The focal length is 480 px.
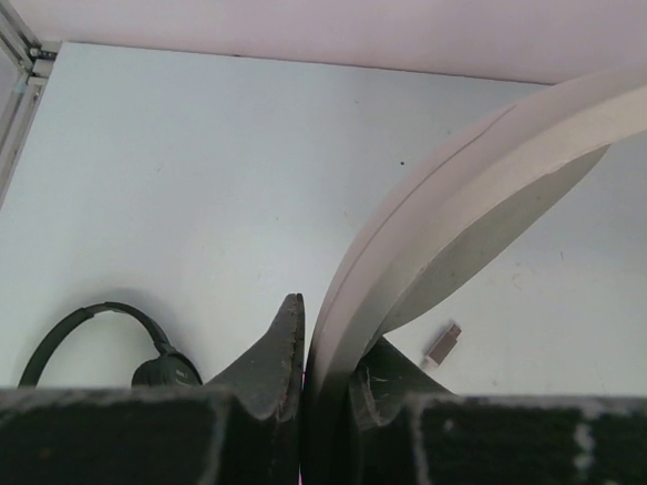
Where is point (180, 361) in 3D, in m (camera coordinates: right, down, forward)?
(-0.133, 0.111, 0.444)

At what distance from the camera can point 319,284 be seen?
506 mm

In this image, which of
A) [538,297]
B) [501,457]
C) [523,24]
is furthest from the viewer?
[523,24]

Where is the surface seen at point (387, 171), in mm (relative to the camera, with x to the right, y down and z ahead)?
(75, -84, 559)

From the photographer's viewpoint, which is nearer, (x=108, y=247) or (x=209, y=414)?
(x=209, y=414)

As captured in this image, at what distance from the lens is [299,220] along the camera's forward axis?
53.3 cm

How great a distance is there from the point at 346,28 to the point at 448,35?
12.1 cm

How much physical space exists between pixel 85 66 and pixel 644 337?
72.5cm

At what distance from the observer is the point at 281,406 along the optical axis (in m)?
0.07

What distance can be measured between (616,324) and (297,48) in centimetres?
49.1

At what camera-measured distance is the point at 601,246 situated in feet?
1.73

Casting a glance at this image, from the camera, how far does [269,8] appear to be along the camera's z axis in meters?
0.55

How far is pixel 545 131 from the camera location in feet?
0.26

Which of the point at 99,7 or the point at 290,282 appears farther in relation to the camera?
the point at 99,7

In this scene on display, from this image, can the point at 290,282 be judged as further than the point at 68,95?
No

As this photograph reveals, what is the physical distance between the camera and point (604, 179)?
0.56 metres

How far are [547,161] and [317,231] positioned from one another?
0.45 meters

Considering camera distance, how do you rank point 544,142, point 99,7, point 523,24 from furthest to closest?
point 99,7
point 523,24
point 544,142

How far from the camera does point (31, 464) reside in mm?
31

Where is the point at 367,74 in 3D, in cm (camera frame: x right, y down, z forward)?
(5.6, -21.4, 61.1)

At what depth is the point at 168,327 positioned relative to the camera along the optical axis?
0.49 meters

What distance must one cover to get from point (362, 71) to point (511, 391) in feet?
1.38

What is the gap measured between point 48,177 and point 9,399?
1.960 ft
